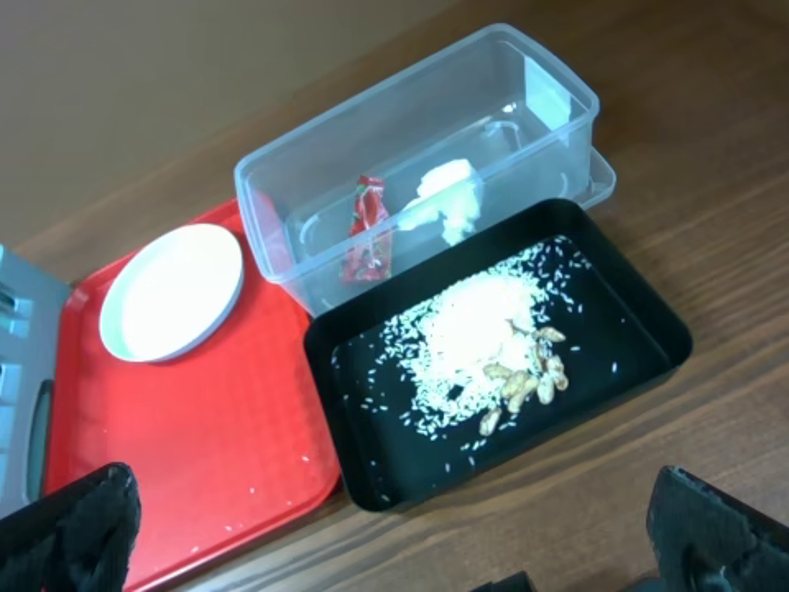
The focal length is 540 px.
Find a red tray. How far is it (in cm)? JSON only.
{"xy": [209, 418], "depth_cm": 50.5}
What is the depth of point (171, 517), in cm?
46.0
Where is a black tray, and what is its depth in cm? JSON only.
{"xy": [622, 326], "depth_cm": 42.2}
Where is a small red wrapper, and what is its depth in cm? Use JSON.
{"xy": [367, 263], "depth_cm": 46.3}
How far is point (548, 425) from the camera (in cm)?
39.9
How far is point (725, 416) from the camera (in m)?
0.364
